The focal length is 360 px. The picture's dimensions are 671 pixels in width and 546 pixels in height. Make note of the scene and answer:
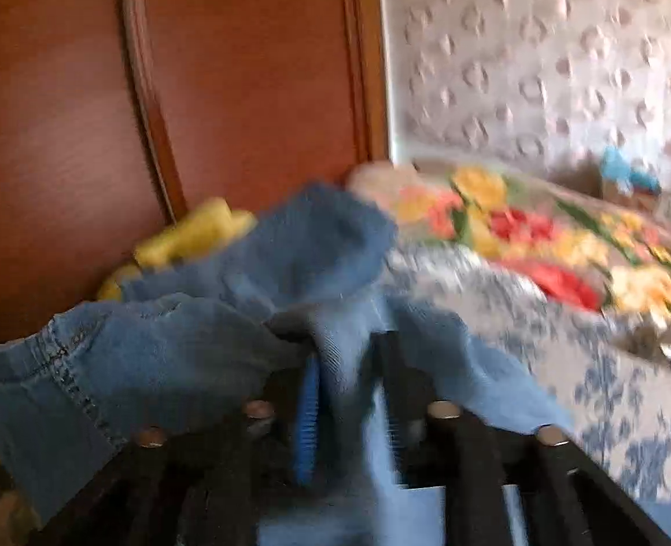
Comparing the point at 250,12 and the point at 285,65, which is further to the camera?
the point at 285,65

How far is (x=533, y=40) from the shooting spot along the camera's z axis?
1.21 meters

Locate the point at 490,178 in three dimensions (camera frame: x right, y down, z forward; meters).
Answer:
(0.495, -0.298, 1.052)

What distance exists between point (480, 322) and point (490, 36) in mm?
1686

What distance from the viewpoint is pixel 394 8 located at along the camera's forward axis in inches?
61.94

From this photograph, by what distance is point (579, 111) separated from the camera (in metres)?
1.25

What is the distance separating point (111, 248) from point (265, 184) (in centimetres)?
42.5

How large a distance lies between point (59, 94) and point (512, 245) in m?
1.05

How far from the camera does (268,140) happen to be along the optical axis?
868 millimetres

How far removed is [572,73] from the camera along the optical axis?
1.18 metres

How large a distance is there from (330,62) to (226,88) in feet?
1.17

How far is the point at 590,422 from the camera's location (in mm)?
200

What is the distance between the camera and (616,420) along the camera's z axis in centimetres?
19.3

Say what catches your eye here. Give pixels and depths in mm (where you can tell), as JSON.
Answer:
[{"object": "pants", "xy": [168, 339]}, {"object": "floral blanket", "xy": [613, 258], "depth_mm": 694}]

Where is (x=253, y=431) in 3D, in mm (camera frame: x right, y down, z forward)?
(-18, 34, 71)

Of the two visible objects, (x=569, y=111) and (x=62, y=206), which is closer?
(x=62, y=206)

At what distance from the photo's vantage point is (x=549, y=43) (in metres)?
1.17
